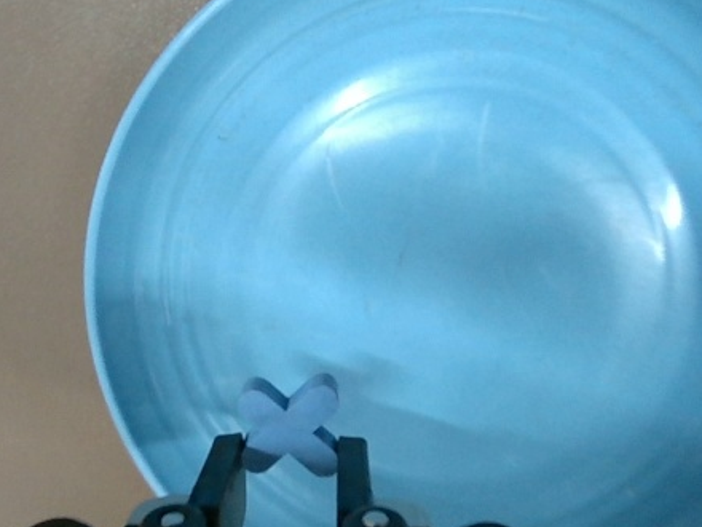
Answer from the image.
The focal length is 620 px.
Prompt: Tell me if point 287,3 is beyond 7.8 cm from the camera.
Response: yes

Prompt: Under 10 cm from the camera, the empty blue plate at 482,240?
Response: no

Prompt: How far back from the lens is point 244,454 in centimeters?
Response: 15.3 cm

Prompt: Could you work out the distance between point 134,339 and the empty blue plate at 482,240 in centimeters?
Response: 10.3 cm

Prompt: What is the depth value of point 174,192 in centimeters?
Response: 17.2 cm

